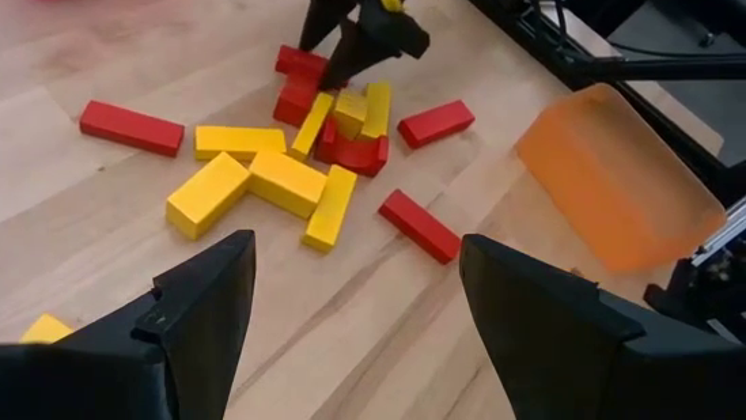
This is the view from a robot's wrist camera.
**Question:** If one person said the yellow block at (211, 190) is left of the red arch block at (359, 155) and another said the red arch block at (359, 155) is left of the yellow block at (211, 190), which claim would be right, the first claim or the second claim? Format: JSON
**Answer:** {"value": "the first claim"}

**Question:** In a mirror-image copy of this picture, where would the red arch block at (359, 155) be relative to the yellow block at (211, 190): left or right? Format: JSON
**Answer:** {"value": "left"}

